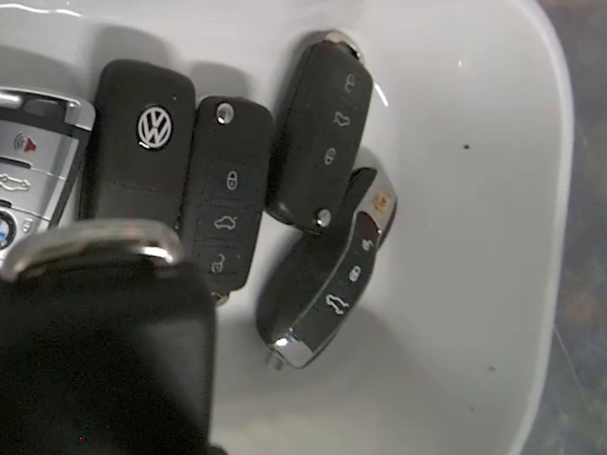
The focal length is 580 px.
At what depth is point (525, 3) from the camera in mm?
202

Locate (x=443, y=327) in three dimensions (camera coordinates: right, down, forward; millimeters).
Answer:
(47, 34, 254)

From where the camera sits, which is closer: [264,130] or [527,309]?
[264,130]

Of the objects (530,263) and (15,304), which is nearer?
(15,304)

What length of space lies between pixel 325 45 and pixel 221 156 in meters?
0.058

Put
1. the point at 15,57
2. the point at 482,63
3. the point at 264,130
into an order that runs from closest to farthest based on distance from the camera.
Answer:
the point at 15,57 → the point at 264,130 → the point at 482,63

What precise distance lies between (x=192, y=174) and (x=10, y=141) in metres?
0.059

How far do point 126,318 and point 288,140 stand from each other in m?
0.143

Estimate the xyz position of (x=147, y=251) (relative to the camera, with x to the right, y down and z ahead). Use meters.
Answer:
(-0.022, 0.004, 0.083)

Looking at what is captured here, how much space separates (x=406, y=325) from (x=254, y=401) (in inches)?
2.69

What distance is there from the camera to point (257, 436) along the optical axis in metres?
0.223

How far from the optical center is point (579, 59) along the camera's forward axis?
0.358m

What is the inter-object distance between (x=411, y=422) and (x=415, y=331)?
33 millimetres

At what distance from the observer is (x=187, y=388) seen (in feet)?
0.264

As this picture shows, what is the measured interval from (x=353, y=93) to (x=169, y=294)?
6.30 inches

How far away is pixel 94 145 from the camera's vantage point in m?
0.165

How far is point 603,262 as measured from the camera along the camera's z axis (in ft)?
1.327

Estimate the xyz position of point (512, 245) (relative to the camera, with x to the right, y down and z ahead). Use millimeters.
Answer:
(67, 4, 240)

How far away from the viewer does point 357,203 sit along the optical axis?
0.237m

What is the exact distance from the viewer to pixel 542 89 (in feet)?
0.729

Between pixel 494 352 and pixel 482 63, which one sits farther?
pixel 494 352

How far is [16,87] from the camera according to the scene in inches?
5.69

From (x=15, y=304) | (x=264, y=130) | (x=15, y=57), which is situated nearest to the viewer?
(x=15, y=304)
